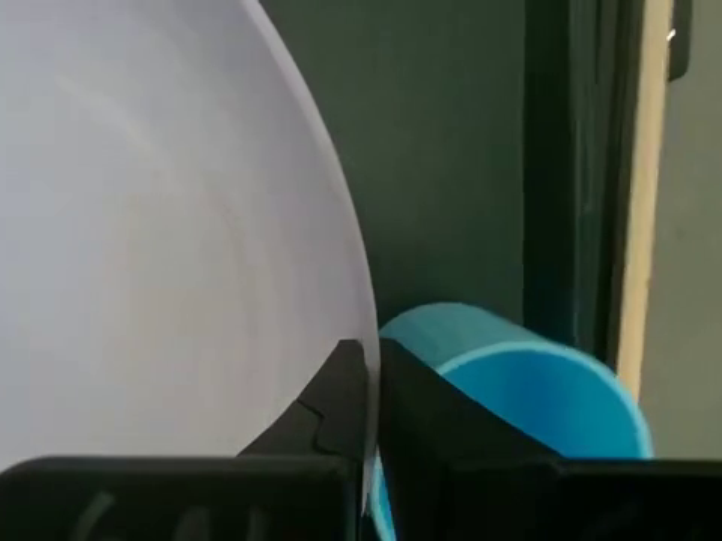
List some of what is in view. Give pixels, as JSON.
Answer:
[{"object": "light blue cup", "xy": [515, 398]}]

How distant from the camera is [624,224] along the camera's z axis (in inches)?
9.20

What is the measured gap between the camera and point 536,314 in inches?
9.63

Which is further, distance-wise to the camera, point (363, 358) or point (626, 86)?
point (626, 86)

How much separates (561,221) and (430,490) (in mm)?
195

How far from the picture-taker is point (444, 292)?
241 millimetres

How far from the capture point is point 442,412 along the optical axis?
72mm

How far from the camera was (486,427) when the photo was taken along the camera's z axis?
68 millimetres

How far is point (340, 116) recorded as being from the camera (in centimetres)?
22.7

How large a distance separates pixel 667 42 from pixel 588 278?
11.2 centimetres

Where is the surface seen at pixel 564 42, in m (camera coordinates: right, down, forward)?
(0.090, -0.102, 0.225)

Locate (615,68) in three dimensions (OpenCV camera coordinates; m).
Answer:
(0.113, -0.091, 0.227)

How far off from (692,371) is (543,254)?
0.20 m

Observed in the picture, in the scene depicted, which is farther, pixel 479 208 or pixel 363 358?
pixel 479 208

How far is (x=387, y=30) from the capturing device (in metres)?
0.23

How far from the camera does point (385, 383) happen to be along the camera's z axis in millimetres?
86

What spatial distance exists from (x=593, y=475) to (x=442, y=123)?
0.709 ft
